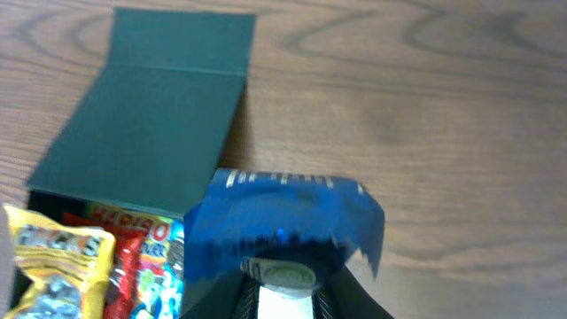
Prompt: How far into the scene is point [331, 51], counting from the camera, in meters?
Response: About 0.334 m.

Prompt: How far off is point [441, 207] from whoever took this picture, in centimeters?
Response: About 30.7 cm.

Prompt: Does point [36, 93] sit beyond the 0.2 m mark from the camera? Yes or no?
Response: Yes.

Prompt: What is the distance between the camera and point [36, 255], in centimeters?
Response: About 28.9 cm.

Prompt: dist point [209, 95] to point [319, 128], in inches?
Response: About 5.3 in.

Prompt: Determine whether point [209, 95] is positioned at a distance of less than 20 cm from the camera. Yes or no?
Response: No.

